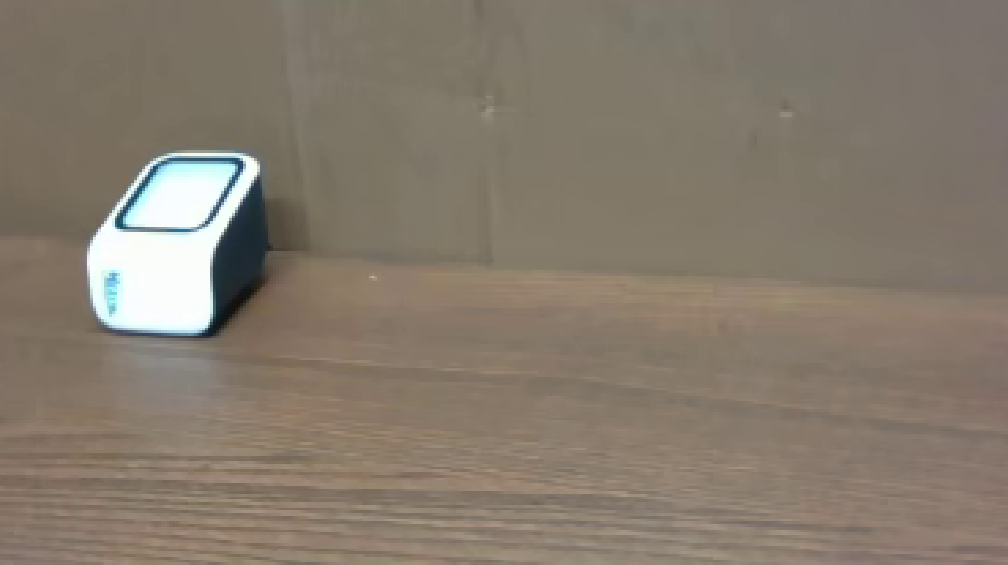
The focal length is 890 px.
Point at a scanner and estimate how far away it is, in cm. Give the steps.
Location: (173, 244)
Edges: (88, 245), (269, 245)
Size in pixels = 269 - 88 = 181 px
Actual size ≈ 12.0 cm
Depth = focal length × actual size / size in pixels = 890 × 12.0 / 181 = 59.0 cm
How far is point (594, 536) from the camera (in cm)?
38.1
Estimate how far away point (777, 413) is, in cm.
45.5
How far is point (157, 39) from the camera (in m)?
0.66
